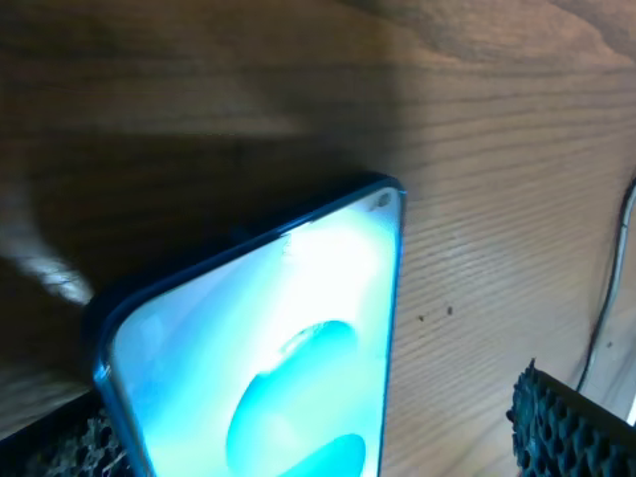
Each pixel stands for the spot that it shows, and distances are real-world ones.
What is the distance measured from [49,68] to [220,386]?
6.1 cm

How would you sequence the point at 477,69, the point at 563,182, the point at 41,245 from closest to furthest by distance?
the point at 41,245 → the point at 477,69 → the point at 563,182

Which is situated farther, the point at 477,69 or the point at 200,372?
the point at 477,69

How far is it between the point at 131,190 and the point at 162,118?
0.01 m

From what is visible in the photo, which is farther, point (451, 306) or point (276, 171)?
point (451, 306)

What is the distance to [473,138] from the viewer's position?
0.12 metres

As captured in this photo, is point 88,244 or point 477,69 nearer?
point 88,244

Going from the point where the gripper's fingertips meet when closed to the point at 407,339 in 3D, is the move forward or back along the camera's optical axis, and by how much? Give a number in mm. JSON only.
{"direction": "forward", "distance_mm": 52}

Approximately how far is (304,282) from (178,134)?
3.8 centimetres

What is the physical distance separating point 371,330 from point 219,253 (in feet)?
0.17

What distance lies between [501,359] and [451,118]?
13.8 cm

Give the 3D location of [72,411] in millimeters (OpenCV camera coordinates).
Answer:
(-40, 28, 72)

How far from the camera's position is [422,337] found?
0.15 metres

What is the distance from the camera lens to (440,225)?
131 millimetres

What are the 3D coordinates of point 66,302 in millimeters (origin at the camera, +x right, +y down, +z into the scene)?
(-44, 11, 78)

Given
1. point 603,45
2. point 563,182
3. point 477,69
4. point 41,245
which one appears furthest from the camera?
point 563,182

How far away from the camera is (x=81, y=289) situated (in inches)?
3.09

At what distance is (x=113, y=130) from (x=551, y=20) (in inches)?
4.71

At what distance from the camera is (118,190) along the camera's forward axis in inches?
2.94

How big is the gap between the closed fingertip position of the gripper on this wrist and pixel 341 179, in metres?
0.05

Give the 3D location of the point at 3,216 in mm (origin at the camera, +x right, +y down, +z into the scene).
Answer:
(-48, -3, 67)

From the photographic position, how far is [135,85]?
69 mm

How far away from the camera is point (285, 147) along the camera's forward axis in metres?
0.09

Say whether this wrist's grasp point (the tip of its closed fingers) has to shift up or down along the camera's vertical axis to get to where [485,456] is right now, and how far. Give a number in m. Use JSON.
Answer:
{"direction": "down", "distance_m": 0.098}

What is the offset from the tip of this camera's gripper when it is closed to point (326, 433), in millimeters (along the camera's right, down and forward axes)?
(-1, 19, 21)

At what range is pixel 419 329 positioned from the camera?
149 mm

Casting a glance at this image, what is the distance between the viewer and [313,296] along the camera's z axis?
0.308ft
